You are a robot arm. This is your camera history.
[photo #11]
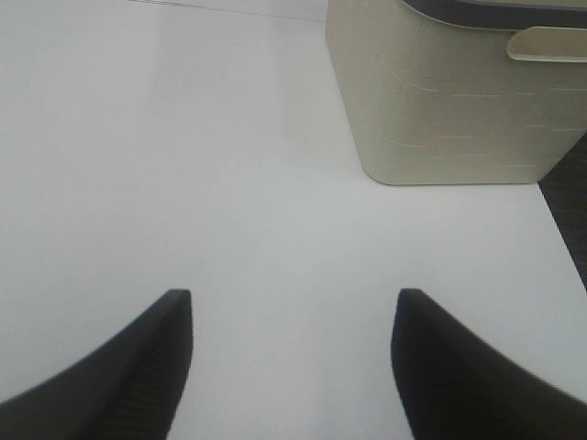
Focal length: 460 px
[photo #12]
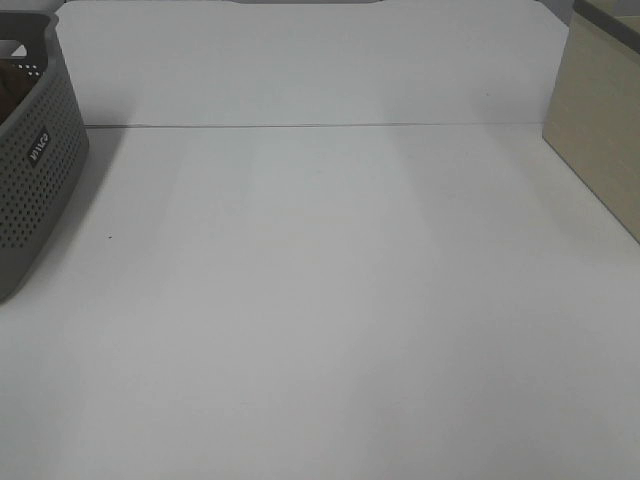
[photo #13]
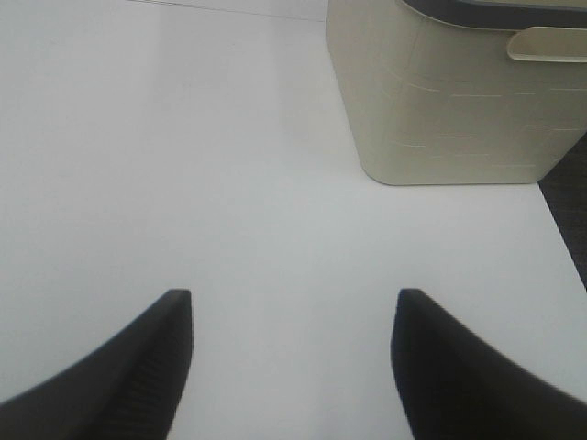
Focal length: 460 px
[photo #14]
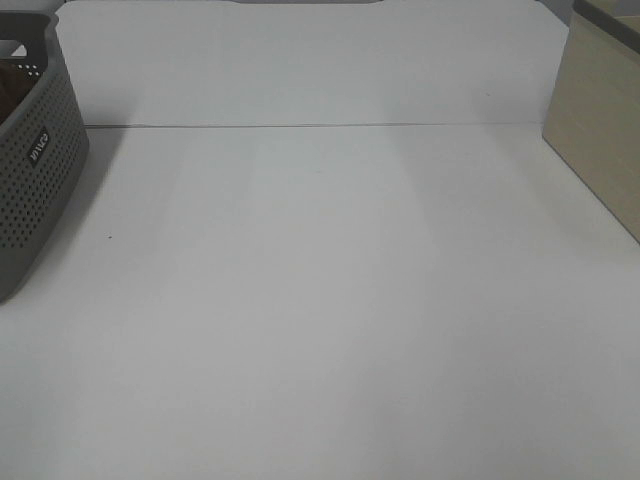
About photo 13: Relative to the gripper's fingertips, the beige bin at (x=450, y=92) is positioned 0.135 metres right, 0.023 metres up and 0.284 metres forward.
